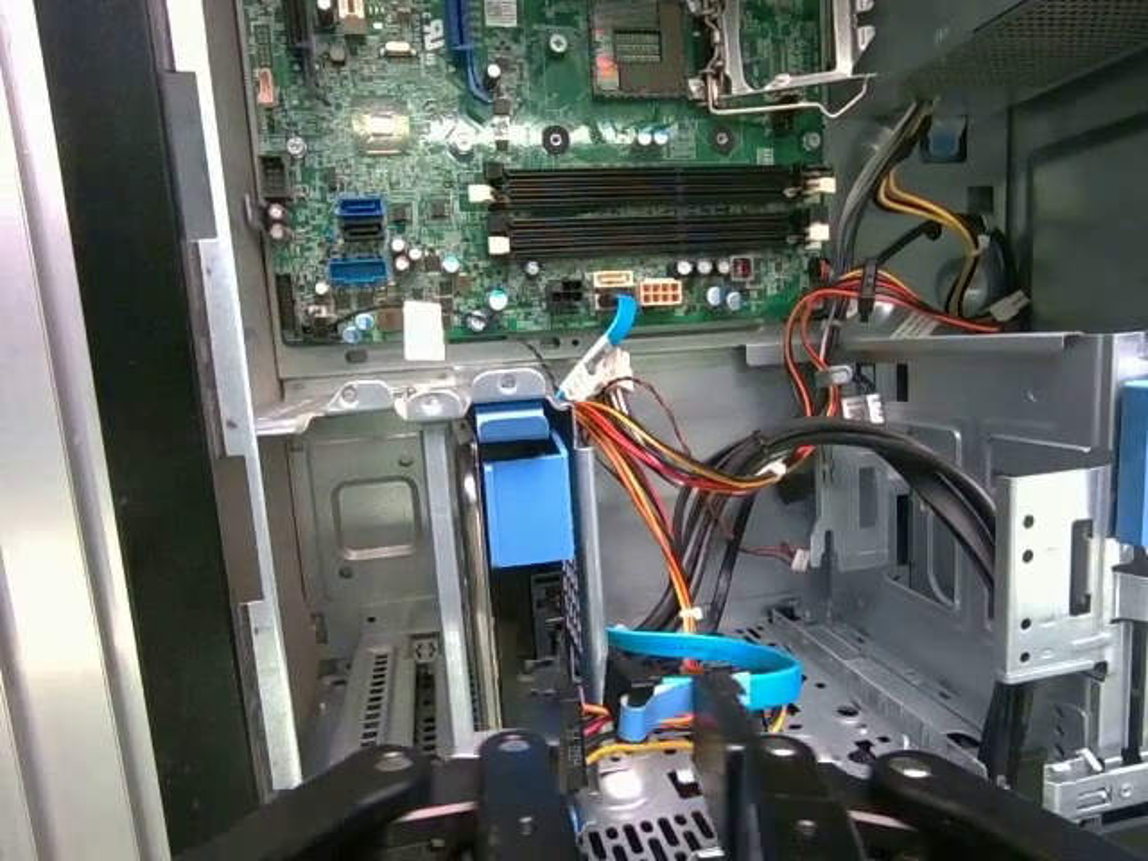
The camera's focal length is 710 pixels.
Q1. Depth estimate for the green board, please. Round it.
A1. 11 inches

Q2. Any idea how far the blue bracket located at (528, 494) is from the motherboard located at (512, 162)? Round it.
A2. 7 inches

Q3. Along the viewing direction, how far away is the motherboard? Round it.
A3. 12 inches

